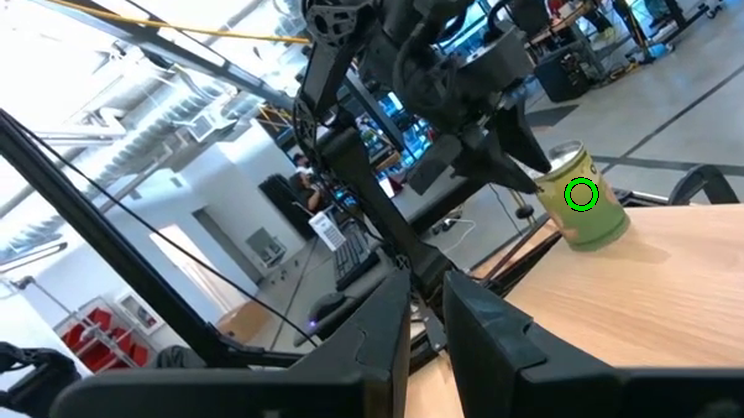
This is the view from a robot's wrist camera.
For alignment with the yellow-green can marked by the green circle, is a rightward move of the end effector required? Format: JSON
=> {"result": true}
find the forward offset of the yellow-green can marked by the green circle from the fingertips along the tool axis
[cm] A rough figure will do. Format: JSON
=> {"result_cm": 29}
